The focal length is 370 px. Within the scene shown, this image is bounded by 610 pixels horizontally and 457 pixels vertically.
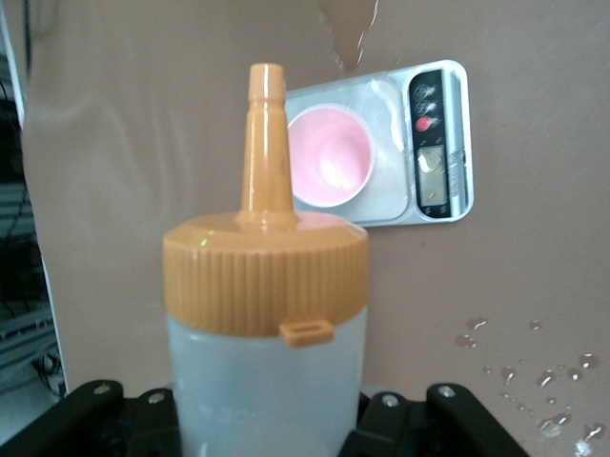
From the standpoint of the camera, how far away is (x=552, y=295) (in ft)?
1.150

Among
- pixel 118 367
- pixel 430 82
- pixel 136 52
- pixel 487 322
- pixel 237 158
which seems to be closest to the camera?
pixel 430 82

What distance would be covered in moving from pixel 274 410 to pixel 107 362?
59.6cm

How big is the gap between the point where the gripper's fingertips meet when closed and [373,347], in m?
0.277

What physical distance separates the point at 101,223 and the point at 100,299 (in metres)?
0.116

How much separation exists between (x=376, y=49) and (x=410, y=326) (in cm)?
29.4

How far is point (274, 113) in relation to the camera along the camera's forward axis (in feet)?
0.299

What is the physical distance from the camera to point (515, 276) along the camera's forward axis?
0.360m

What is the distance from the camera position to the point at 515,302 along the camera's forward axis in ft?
1.190

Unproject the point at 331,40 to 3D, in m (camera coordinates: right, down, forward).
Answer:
(0.025, -0.202, 0.390)

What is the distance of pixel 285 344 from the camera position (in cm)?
7.0

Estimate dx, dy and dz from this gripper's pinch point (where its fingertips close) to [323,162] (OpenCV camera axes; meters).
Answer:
(0.026, -0.125, 0.193)

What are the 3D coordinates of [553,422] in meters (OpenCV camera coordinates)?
(0.245, 0.191, 0.364)

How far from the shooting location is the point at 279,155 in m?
0.090

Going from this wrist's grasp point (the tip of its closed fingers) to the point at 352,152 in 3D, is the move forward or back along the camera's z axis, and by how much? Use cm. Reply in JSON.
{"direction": "forward", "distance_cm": 18.8}

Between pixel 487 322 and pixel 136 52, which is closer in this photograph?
pixel 487 322

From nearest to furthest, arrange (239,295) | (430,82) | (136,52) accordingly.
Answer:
(239,295), (430,82), (136,52)

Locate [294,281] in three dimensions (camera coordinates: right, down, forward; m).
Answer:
(-0.003, 0.010, 0.069)

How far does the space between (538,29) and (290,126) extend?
0.247 m

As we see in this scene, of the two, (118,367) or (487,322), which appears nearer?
(487,322)

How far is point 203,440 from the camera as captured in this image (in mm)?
87

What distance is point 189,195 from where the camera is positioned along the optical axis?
47.3 cm

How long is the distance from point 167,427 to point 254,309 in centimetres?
5.2

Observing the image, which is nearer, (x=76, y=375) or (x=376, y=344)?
(x=376, y=344)

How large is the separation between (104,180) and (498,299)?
0.520 meters

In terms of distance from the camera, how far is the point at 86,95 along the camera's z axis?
0.509 metres

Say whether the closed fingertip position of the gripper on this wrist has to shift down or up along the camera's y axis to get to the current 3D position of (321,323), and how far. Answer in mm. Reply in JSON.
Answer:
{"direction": "up", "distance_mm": 42}
